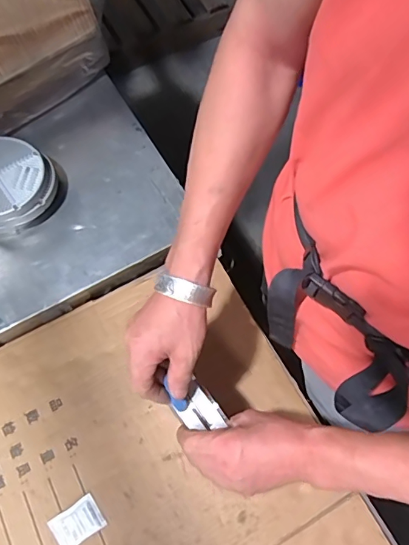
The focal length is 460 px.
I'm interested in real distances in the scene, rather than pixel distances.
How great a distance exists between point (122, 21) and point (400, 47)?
1643mm

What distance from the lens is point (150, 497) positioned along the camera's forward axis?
57.7 centimetres

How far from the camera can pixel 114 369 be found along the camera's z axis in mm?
645

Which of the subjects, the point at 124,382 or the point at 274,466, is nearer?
the point at 274,466

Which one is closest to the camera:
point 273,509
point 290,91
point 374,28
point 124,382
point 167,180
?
point 374,28

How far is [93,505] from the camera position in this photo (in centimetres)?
57.2

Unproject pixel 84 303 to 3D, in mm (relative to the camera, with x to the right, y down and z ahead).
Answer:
(-178, 46, 692)

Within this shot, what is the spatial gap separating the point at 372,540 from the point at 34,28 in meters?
0.827

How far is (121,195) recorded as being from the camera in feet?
2.390

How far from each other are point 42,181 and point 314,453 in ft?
1.701

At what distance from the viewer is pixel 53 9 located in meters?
0.685

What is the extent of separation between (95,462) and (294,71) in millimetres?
516

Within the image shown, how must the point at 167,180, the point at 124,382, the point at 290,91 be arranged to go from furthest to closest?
the point at 167,180, the point at 124,382, the point at 290,91

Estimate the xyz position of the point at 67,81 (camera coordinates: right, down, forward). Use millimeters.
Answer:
(-230, -321, 789)

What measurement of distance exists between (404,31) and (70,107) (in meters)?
0.682

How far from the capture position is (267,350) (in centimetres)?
65.2

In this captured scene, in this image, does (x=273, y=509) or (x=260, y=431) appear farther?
(x=273, y=509)

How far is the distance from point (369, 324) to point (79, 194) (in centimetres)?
51.7

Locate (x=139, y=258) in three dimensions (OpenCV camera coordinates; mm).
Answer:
(-95, -21, 688)

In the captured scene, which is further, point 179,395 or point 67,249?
point 67,249

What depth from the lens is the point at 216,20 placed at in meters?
1.640

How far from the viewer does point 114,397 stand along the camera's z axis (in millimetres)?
630

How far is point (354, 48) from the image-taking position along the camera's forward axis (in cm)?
26.7
